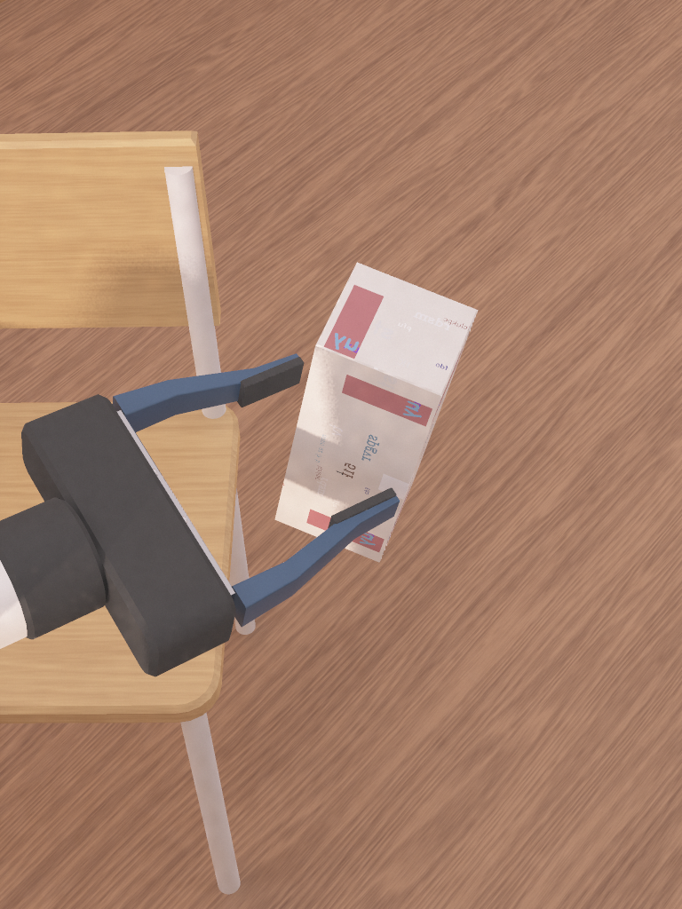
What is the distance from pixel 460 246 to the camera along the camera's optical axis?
8.379 feet

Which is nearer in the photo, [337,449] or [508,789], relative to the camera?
[337,449]

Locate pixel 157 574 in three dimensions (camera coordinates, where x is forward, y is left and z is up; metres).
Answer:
(0.771, 0.097, -0.064)

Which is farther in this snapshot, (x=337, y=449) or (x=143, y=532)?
(x=337, y=449)

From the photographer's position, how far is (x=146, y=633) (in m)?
0.76

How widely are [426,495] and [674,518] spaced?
0.37 metres

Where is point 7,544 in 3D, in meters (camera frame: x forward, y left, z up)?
(0.758, 0.173, -0.047)

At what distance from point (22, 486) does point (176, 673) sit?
31.3cm

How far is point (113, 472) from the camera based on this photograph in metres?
0.80

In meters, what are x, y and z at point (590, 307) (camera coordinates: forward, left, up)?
(2.447, -0.419, 0.247)

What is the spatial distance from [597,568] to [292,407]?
551mm

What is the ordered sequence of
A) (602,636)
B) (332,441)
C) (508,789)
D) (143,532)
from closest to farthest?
(143,532)
(332,441)
(508,789)
(602,636)

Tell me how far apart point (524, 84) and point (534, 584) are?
1.19 meters

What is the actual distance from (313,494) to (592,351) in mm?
1558

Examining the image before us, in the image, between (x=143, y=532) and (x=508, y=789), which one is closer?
(x=143, y=532)

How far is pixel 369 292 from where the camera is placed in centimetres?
80.3

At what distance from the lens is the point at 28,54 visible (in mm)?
2962

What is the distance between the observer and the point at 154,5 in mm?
3060

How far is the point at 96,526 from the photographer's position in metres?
0.78

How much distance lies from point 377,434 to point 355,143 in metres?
2.01

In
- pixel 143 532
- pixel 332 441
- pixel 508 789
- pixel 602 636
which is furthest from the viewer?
pixel 602 636

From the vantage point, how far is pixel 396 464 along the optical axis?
2.753 ft

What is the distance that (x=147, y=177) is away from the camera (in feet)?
4.73
